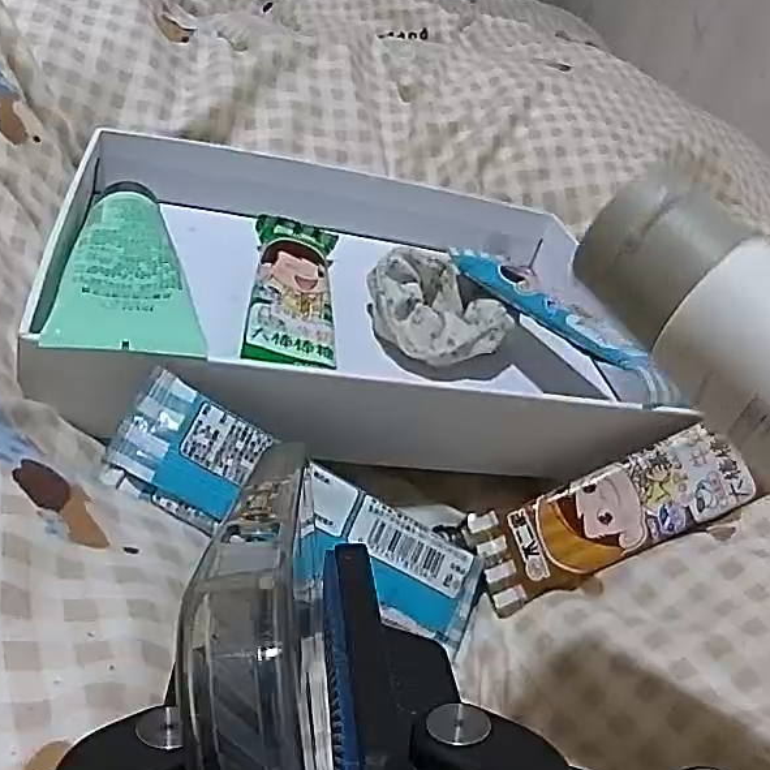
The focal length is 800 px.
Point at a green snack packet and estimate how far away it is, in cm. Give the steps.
Pixel: (291, 309)
Edges: (251, 288), (332, 299)
Apparent size = √((332 - 251)² + (299 - 288)²) = 82 px
Physical size ≈ 3.8 cm
Distance from the camera = focal length × physical size / apparent size = 800 × 3.8 / 82 = 37.1 cm
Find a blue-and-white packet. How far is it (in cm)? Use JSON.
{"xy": [216, 452], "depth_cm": 24.9}
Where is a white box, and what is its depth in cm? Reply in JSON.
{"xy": [295, 407], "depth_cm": 27.1}
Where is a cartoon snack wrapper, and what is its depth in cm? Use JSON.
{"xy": [620, 517], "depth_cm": 28.3}
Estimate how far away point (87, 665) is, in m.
0.15
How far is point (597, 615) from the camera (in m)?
0.26
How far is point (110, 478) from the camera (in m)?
0.24
